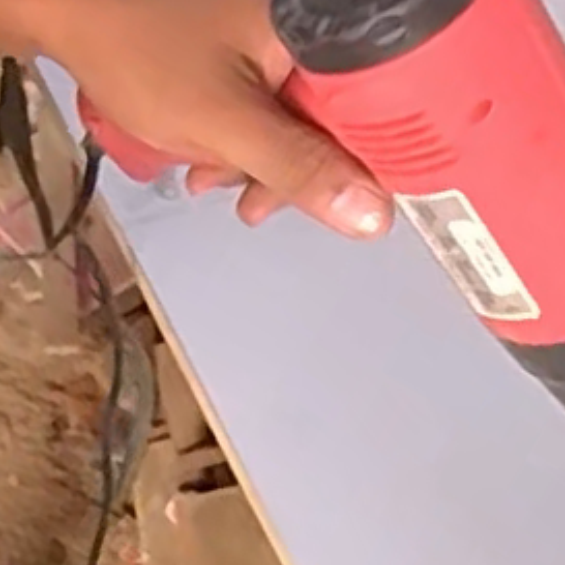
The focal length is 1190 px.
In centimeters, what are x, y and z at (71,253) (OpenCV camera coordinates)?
(-26.8, -3.7, 149.9)

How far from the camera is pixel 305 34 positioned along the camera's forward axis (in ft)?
1.076

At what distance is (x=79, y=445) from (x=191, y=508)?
8.27 inches

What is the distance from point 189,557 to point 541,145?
1.187 m

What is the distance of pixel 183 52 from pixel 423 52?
0.296 feet

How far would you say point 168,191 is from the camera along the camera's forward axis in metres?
0.717

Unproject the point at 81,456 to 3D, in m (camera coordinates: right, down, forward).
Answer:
(-0.270, 0.234, 1.594)

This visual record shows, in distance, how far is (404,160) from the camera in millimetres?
351

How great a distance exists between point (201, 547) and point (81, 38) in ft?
3.753

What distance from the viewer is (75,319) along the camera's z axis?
1.568m

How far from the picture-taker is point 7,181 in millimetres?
1847

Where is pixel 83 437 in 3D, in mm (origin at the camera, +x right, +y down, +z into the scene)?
(-269, 210, 1605)

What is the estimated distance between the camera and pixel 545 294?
1.250 ft

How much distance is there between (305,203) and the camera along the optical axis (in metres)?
0.389

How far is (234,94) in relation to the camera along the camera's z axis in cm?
37.8

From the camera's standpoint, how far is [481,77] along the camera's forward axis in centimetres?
33.1
